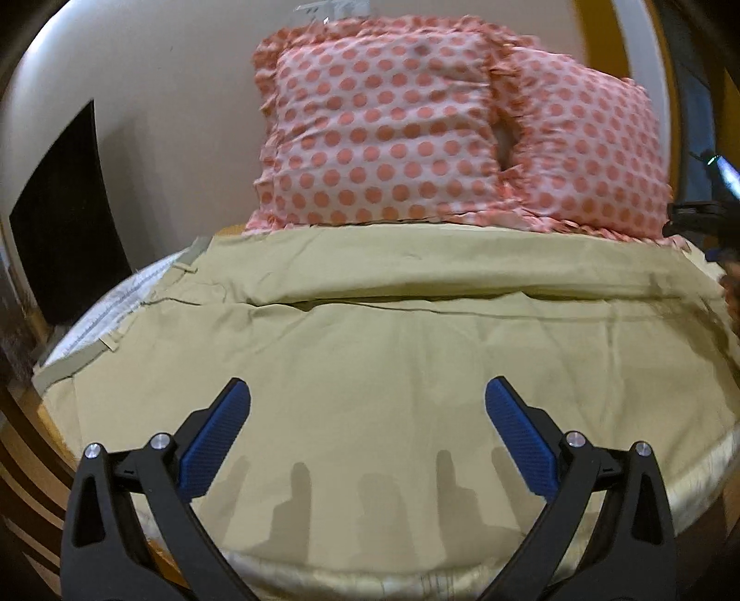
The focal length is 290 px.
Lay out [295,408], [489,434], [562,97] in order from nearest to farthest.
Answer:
[489,434]
[295,408]
[562,97]

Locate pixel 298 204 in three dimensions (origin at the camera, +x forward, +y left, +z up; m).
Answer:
(0.476, 0.125, 0.177)

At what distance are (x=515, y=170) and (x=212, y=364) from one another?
0.569 m

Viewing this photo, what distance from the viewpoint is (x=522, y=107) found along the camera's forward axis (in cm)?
39.5

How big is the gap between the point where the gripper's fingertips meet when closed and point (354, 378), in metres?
0.059

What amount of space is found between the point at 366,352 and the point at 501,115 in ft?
1.791

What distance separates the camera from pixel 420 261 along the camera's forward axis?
0.301 metres

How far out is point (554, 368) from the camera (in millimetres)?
163

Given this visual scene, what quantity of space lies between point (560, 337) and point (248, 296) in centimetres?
28.9

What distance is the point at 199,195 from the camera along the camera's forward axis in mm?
619

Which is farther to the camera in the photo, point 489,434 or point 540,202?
point 540,202

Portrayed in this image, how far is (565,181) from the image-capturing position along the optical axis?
1.238 feet

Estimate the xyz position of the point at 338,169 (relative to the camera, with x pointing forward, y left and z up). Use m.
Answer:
(0.436, 0.051, 0.224)

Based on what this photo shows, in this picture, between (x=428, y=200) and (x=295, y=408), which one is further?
(x=428, y=200)

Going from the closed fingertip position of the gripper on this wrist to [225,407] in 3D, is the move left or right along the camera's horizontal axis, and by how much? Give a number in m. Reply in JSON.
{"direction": "left", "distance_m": 0.050}

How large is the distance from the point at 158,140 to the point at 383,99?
2.080ft

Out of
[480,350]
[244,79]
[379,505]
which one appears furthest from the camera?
[244,79]

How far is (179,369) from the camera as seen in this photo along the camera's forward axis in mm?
201

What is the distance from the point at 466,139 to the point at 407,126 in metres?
0.103

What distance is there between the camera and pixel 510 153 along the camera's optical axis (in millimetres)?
467

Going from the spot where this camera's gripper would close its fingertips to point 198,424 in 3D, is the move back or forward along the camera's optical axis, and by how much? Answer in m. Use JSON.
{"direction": "back", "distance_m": 0.058}

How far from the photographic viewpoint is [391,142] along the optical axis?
0.416 metres

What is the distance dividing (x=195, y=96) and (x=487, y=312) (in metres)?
0.788

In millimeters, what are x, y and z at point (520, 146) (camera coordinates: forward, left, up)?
(439, -299, 308)

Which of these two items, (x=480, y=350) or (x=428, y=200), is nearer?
(x=480, y=350)

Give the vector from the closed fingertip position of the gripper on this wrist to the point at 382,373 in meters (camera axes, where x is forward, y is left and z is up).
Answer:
(0.057, -0.009, -0.012)

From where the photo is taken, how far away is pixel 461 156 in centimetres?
41.3
